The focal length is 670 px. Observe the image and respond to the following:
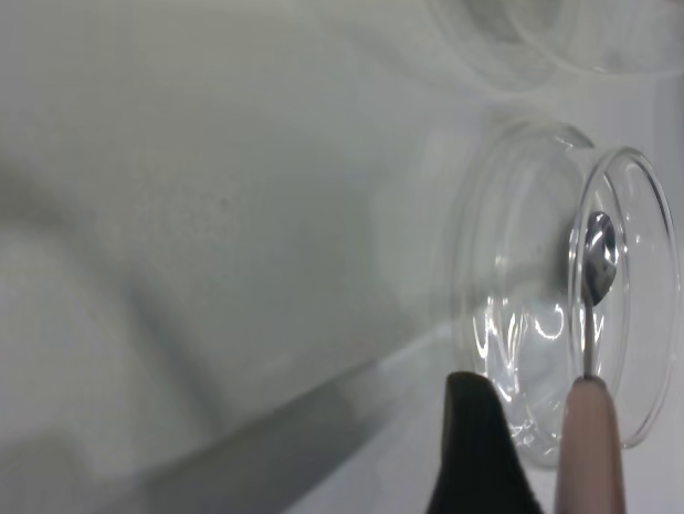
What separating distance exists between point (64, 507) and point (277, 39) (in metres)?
0.08

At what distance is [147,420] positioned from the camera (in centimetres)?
9.4

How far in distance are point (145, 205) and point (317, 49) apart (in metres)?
0.04

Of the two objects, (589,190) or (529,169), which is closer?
(529,169)

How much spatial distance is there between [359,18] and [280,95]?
0.090 feet

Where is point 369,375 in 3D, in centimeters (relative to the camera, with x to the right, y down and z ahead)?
(0.5, 2.3, 13.1)

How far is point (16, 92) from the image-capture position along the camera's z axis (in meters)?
0.08

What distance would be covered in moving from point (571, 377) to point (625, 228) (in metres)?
0.07

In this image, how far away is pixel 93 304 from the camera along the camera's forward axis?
88 mm

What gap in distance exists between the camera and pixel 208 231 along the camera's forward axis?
0.334ft

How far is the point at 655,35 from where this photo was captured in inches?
10.28

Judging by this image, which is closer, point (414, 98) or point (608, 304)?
point (414, 98)

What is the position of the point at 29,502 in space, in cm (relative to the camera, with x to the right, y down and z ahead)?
(-3.7, 2.9, 8.2)

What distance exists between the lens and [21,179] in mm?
82

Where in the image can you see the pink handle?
[590, 458]

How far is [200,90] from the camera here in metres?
0.10

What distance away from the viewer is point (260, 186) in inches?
4.32

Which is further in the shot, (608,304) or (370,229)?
(608,304)
